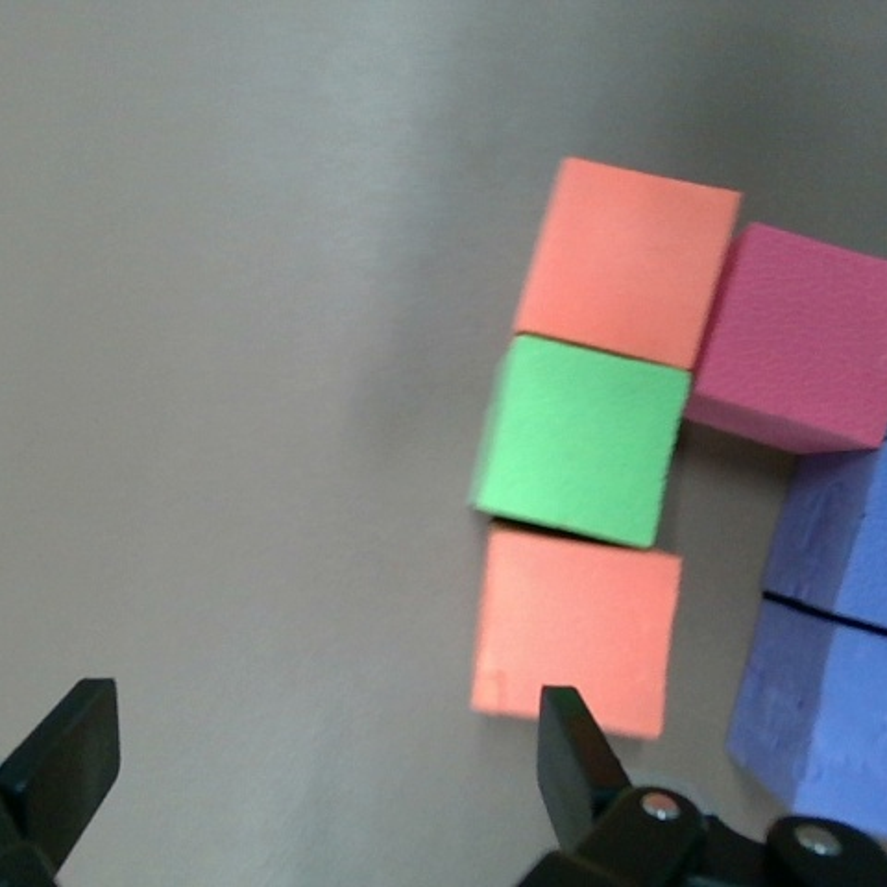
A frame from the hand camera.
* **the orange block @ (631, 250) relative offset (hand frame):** right by 10 cm; up by 12 cm; forward by 9 cm
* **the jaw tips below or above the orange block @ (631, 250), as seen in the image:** below
